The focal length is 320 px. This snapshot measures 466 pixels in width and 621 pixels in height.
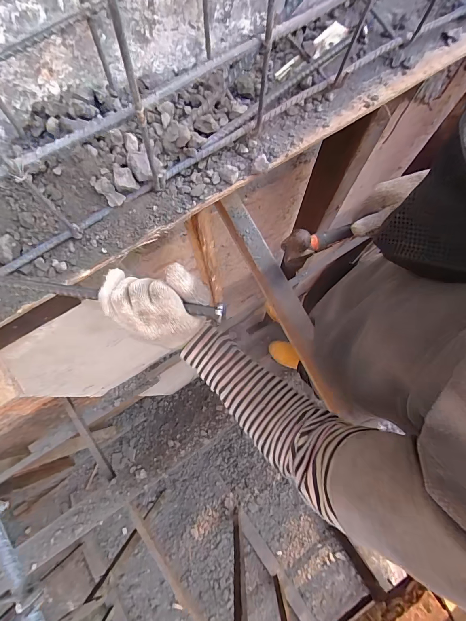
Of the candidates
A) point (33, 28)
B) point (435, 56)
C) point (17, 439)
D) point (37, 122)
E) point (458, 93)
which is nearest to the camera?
point (33, 28)

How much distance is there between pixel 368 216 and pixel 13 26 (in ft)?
1.59

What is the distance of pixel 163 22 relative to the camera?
416mm

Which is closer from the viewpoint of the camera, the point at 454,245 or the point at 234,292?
the point at 454,245

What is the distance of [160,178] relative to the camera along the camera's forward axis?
42.8cm

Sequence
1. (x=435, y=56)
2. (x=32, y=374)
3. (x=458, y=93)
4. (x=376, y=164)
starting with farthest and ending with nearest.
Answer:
(x=376, y=164)
(x=458, y=93)
(x=32, y=374)
(x=435, y=56)

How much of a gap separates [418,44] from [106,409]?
1.59 meters

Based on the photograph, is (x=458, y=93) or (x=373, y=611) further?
(x=458, y=93)

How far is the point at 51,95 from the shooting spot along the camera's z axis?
1.345ft

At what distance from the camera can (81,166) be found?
0.41 meters

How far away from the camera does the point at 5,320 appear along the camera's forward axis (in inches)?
16.83

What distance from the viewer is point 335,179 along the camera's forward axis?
3.809ft

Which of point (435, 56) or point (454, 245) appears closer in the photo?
point (454, 245)

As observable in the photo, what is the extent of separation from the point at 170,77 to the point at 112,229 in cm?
25.5

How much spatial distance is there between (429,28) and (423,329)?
557mm

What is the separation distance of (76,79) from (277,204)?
33.98 inches

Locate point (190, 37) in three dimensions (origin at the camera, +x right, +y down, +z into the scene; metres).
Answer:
(-0.061, -0.389, 0.451)

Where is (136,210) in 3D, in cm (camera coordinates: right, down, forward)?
(-13.4, -13.9, 43.9)

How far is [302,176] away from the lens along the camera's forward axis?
3.572 feet

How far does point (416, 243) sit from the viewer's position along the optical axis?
252 millimetres

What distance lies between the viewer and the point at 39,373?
0.86 metres

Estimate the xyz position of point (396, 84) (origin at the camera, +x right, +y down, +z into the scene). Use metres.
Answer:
(0.262, -0.364, 0.509)

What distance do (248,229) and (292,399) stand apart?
0.33 m
